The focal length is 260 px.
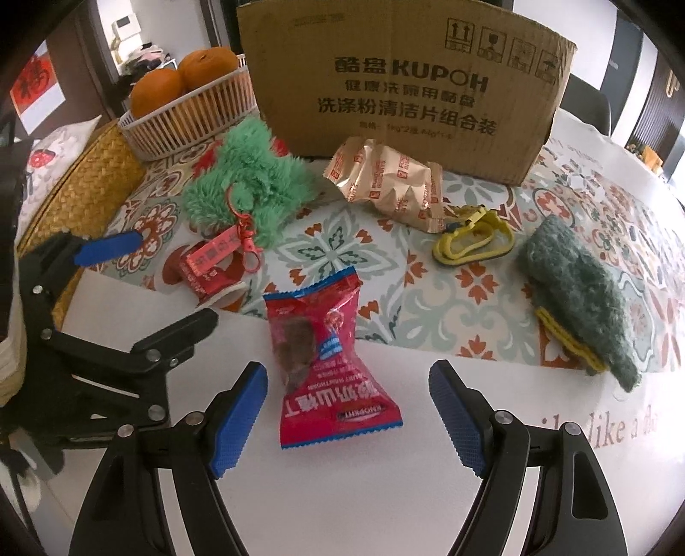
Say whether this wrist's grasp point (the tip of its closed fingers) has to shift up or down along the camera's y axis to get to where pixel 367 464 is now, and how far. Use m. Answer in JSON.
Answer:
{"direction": "down", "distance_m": 0.046}

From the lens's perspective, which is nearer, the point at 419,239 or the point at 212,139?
the point at 419,239

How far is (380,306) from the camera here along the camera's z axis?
0.146 meters

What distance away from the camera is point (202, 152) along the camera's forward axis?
0.245 meters

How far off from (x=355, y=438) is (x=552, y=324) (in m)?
0.132

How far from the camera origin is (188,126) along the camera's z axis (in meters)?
0.225

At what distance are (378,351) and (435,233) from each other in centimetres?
8.9

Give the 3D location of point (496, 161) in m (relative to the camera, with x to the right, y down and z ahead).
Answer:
(0.122, -0.108, 0.170)

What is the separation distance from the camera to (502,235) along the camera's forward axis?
16.1 cm

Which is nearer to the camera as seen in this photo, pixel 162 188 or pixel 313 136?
pixel 313 136

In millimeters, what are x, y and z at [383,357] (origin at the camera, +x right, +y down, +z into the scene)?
(19, 33, 133)

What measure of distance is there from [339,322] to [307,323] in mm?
15

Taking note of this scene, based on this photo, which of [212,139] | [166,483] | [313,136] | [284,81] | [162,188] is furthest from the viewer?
[212,139]

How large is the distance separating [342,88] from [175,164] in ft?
0.743

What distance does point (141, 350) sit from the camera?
86 mm

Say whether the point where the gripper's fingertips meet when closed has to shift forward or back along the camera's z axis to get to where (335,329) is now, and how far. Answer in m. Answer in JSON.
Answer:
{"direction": "back", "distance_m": 0.018}

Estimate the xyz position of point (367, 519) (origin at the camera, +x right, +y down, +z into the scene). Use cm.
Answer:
(1.1, 11.1, 9.4)

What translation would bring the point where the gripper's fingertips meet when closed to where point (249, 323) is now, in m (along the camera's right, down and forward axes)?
(-0.057, -0.020, 0.016)

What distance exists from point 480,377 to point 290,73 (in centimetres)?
23.1

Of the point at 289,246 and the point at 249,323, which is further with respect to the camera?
the point at 289,246

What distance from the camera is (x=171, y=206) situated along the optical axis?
0.204 meters

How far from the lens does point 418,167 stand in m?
0.159

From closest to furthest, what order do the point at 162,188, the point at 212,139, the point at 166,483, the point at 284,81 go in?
the point at 166,483 → the point at 284,81 → the point at 162,188 → the point at 212,139

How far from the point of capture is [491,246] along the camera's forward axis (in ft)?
0.513

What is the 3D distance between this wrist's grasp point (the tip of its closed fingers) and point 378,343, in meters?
0.021

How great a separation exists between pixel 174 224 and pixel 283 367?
6.80 inches

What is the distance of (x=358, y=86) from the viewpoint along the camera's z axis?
0.141 m
